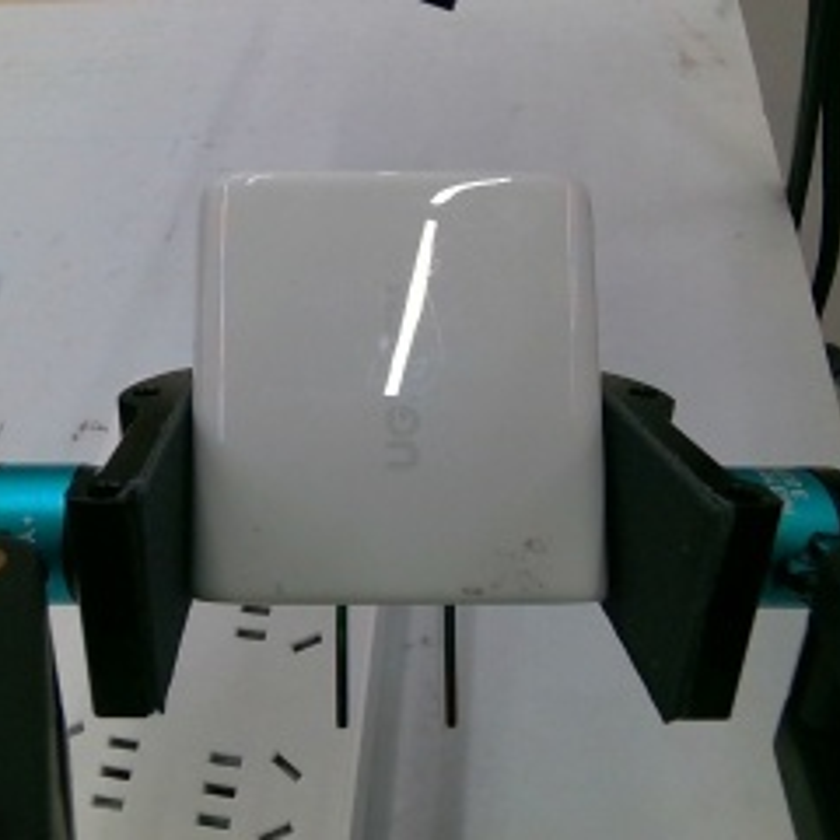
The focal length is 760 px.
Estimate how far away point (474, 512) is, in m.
0.089
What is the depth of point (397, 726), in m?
0.197
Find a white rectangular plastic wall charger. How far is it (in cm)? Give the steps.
Pixel: (397, 383)
Edges: (197, 386), (596, 386)
Size in pixels = 596 − 197 = 399 px
True size ≈ 4.7 cm
Depth = focal length × true size / size in pixels = 760 × 4.7 / 399 = 9.0 cm
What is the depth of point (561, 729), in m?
0.191
